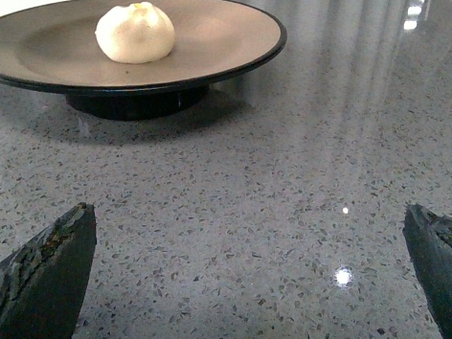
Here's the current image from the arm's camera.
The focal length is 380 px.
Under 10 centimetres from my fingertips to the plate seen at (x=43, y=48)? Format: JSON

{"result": false}

